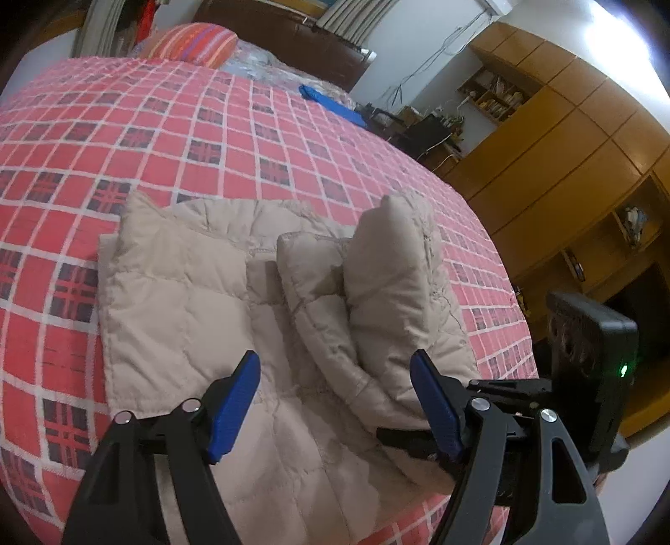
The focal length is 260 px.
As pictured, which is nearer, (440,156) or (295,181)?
(295,181)

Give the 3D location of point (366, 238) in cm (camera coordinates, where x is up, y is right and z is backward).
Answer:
(2.8, 1.9, -15.2)

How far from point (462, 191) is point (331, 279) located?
204.4 cm

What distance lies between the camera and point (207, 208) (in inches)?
7.78

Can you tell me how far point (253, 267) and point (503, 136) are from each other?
2.200m

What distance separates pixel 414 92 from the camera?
7.233ft

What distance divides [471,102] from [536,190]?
167.6 cm

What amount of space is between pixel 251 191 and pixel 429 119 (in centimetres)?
250.2

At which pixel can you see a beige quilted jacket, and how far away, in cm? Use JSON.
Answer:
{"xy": [201, 302], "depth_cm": 12.8}

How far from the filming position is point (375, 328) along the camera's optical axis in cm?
14.6

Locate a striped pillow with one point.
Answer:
(188, 42)

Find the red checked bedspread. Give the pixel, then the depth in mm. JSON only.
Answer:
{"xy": [209, 138], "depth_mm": 258}

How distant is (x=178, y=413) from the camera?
0.064 metres

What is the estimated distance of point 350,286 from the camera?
159mm

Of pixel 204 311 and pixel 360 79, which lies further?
pixel 360 79

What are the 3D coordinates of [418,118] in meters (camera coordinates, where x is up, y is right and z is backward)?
(1.739, 0.877, -2.181)

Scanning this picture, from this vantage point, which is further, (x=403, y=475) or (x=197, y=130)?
(x=197, y=130)

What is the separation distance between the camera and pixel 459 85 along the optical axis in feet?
6.763

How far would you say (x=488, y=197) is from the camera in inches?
62.39

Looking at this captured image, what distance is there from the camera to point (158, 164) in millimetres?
201
